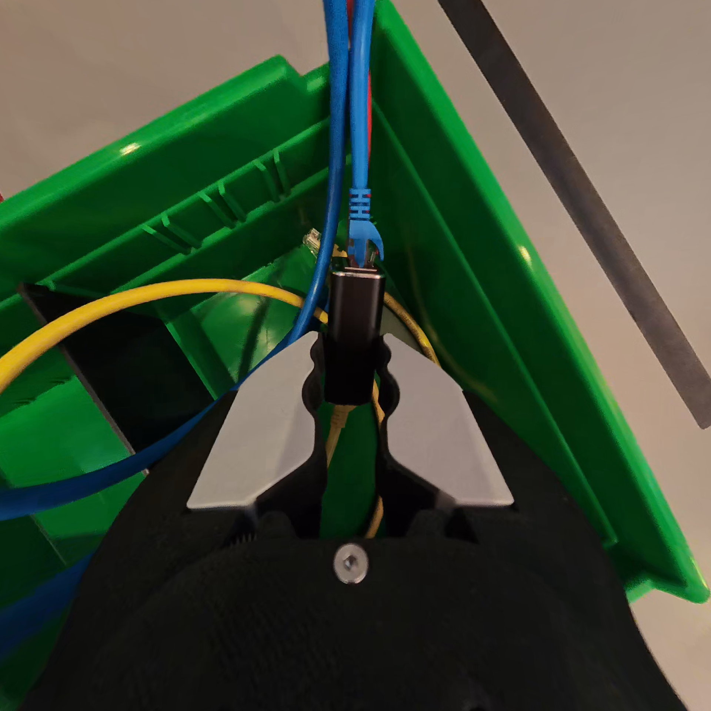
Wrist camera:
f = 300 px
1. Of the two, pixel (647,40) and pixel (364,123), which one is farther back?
Pixel (647,40).
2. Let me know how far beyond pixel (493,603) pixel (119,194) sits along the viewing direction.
0.044 m.
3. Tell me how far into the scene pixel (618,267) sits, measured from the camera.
0.200 m.
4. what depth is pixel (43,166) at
0.176 m.
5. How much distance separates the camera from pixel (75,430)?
0.177 m.
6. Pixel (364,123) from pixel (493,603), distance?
0.122 m.
